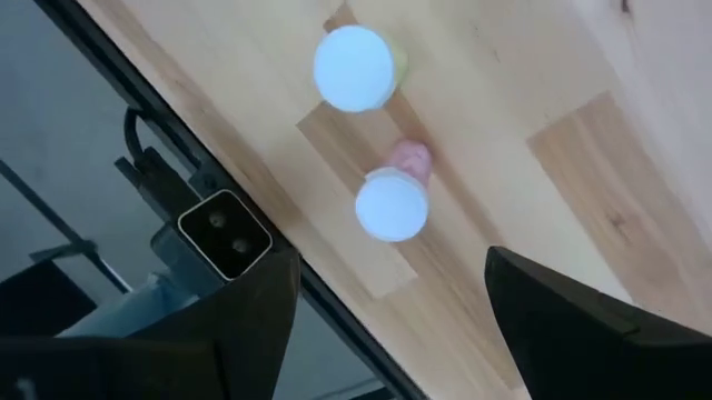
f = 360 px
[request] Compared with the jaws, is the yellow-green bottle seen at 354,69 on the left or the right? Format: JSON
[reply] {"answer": "left"}
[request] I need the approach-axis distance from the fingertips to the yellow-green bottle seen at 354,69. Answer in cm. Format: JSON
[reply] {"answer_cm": 2.3}
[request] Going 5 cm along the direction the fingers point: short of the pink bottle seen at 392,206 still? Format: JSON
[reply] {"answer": false}
